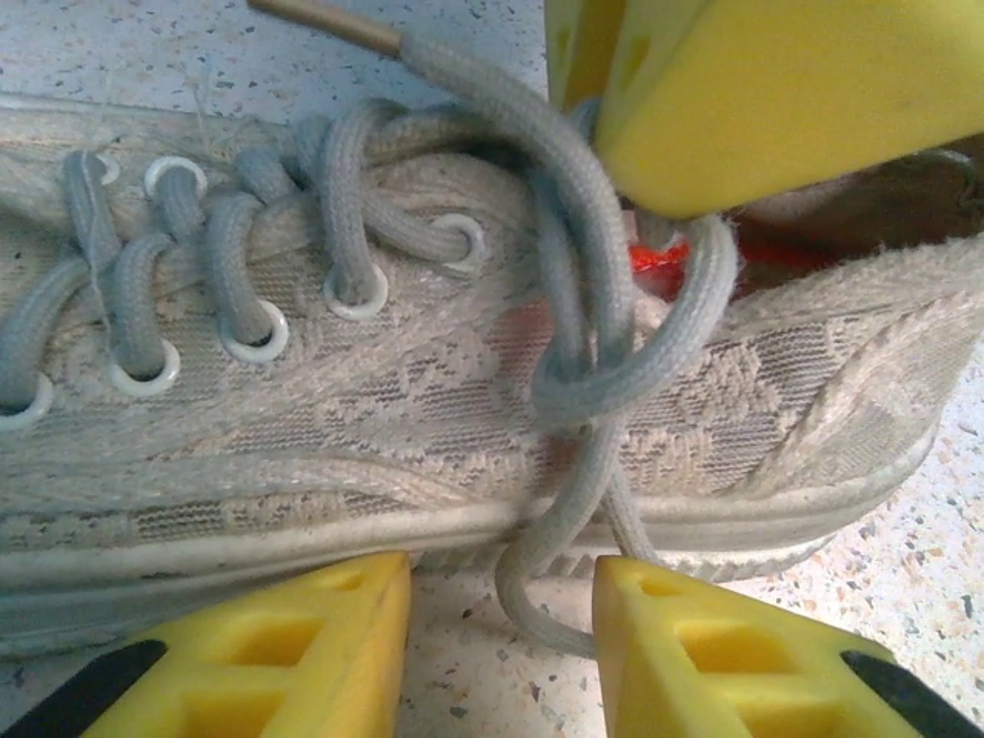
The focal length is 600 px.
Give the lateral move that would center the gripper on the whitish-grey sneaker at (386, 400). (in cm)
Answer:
1.6 cm to the left
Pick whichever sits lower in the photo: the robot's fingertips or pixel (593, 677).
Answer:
pixel (593, 677)
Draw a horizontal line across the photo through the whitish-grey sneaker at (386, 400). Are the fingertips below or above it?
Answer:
below
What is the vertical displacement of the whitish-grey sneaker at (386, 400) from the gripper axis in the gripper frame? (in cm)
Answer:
3.1 cm up
